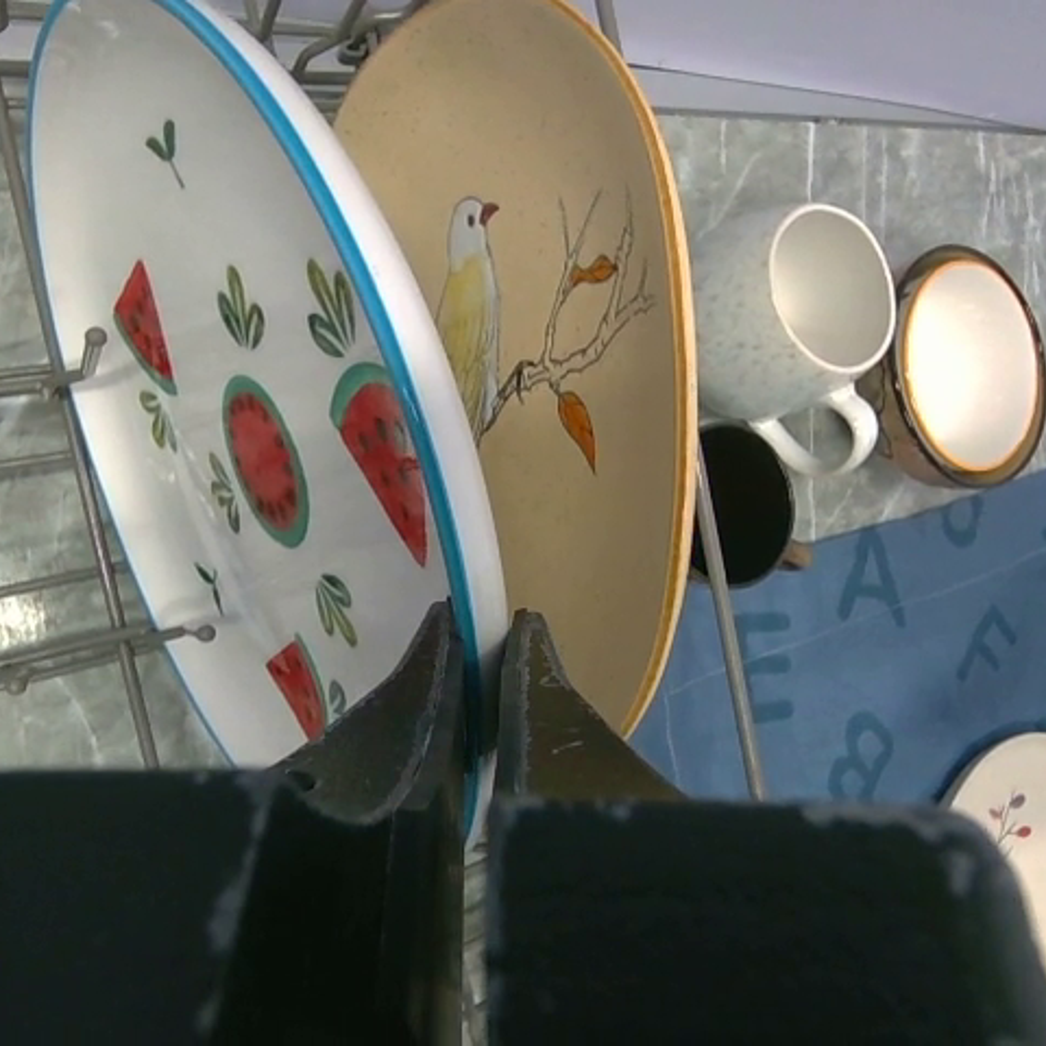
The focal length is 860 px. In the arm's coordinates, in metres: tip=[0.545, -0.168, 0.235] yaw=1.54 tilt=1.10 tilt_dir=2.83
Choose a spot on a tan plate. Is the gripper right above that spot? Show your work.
Tan plate: pixel (497, 129)
Going straight down, the gripper lands at: (409, 633)
Offset right in the image ≈ 0.014 m
Offset up in the image ≈ 0.120 m
Image right, in the arm's axes = (cos(yaw), sin(yaw)) = (cos(1.54), sin(1.54)) = (0.031, 1.000)
Image up, in the arm's axes = (-sin(yaw), cos(yaw)) = (-1.000, 0.031)
Move = offset right × image right + offset up × image up = 0.014 × (0.031, 1.000) + 0.120 × (-1.000, 0.031) = (-0.120, 0.018) m
New position = tip + move = (0.545, -0.168) + (-0.120, 0.018) = (0.425, -0.150) m
Length of the move = √((-0.120)² + 0.018²) = 0.121 m
Lined up (within 0.02 m)? 0.121 ≥ 0.02, so no
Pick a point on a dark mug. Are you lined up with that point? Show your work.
Dark mug: pixel (748, 484)
Going straight down, the gripper lands at: (409, 633)
Offset right in the image ≈ 0.181 m
Offset up in the image ≈ 0.068 m
Image right, in the arm's axes = (cos(yaw), sin(yaw)) = (cos(1.54), sin(1.54)) = (0.031, 1.000)
Image up, in the arm's axes = (-sin(yaw), cos(yaw)) = (-1.000, 0.031)
Move = offset right × image right + offset up × image up = 0.181 × (0.031, 1.000) + 0.068 × (-1.000, 0.031) = (-0.062, 0.183) m
New position = tip + move = (0.545, -0.168) + (-0.062, 0.183) = (0.483, 0.015) m
Length of the move = √((-0.062)² + 0.183²) = 0.193 m
Lined up (within 0.02 m)? 0.193 ≥ 0.02, so no
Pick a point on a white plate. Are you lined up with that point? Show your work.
White plate: pixel (208, 216)
Going straight down, the gripper lands at: (409, 633)
Offset right in the image ≈ -0.048 m
Offset up in the image ≈ 0.091 m
Image right, in the arm's axes = (cos(yaw), sin(yaw)) = (cos(1.54), sin(1.54)) = (0.031, 1.000)
Image up, in the arm's axes = (-sin(yaw), cos(yaw)) = (-1.000, 0.031)
Move = offset right × image right + offset up × image up = -0.048 × (0.031, 1.000) + 0.091 × (-1.000, 0.031) = (-0.092, -0.045) m
New position = tip + move = (0.545, -0.168) + (-0.092, -0.045) = (0.453, -0.213) m
Length of the move = √((-0.092)² + (-0.045)²) = 0.102 m
Lined up (within 0.02 m)? 0.102 ≥ 0.02, so no
